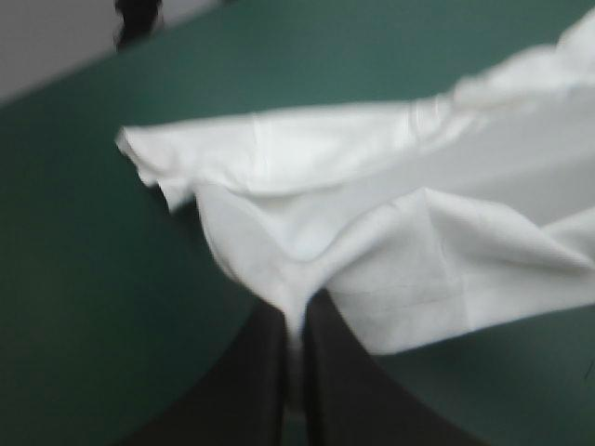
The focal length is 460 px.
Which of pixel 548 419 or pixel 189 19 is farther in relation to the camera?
pixel 189 19

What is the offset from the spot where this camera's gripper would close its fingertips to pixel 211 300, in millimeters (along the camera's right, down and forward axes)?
(-81, 66, 326)

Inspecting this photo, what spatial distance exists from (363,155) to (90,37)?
144.9 centimetres

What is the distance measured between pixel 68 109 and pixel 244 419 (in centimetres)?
55.1

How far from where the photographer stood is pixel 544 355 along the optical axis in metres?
0.411

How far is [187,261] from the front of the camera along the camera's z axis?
0.465 meters

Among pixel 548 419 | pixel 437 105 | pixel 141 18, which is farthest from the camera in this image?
pixel 141 18

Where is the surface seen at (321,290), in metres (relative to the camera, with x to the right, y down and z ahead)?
(0.007, 0.023, 0.115)

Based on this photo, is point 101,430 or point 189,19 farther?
point 189,19

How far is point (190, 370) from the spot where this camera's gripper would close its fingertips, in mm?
344

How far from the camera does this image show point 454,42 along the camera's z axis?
52.8 cm

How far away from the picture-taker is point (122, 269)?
465 mm

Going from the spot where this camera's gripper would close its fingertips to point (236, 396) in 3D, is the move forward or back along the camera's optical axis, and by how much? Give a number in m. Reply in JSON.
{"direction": "back", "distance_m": 0.049}

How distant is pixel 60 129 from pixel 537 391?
548mm

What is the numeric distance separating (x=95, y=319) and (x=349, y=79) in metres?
0.365

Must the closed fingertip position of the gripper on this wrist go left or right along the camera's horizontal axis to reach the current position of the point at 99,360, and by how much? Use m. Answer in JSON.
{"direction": "left", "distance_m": 0.183}

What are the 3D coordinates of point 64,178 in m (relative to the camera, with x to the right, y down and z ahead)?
(-0.249, -0.023, 0.504)

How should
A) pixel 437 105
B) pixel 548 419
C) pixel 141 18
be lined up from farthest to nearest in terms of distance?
1. pixel 141 18
2. pixel 437 105
3. pixel 548 419

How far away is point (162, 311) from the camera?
17.59 inches

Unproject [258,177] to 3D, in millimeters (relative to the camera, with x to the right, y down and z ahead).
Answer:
(-34, -22, 451)

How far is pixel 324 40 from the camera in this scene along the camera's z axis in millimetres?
540

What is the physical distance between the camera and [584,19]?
51.9 centimetres

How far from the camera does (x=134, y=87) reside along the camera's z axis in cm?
53.7

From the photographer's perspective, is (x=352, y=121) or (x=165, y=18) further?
(x=165, y=18)

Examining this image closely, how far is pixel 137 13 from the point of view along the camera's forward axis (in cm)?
142.4

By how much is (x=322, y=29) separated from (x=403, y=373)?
387 mm

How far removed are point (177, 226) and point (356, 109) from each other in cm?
22.8
